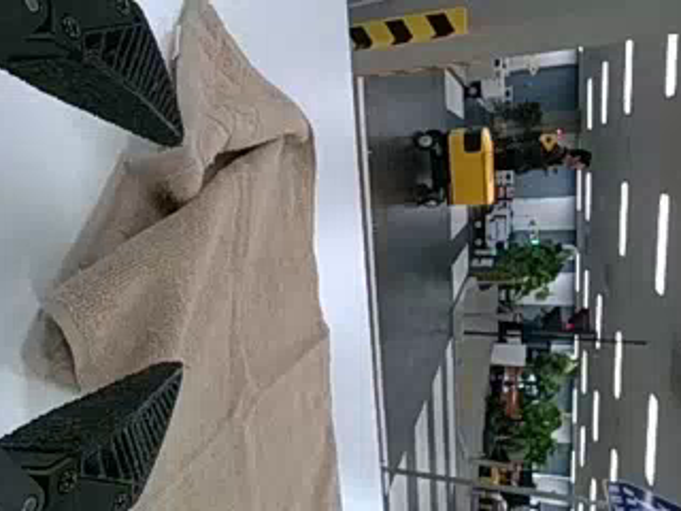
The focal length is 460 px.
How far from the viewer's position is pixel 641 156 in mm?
6706

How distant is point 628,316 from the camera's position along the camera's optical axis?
295.41 inches

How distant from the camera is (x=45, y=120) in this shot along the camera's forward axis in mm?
241

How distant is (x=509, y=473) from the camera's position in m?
9.624

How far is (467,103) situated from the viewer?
8.239 metres

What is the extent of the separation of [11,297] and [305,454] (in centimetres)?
36.3

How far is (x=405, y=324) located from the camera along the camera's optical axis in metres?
4.212

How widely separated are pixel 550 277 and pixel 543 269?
218 mm

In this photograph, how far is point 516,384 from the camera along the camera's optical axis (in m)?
11.286

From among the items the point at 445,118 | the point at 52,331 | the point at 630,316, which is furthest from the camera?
the point at 630,316

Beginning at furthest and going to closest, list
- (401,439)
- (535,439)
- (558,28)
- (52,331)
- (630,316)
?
1. (535,439)
2. (630,316)
3. (401,439)
4. (558,28)
5. (52,331)

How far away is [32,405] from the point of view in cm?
23.7

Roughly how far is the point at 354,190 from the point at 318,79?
0.165 metres

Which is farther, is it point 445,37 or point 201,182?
point 445,37

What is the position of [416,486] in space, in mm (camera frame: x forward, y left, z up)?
(4490, -748, -2271)

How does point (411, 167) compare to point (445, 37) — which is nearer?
point (445, 37)

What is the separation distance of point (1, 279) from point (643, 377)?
7.992 m

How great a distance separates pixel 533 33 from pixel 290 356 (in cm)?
222.3

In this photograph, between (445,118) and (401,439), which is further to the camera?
(445,118)

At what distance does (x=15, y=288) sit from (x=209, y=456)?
19.9 cm

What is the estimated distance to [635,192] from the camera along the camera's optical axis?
7.094m

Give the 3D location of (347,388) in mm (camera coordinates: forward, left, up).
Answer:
(631, -11, -182)

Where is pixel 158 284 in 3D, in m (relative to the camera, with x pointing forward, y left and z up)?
(0.292, 0.113, -0.018)
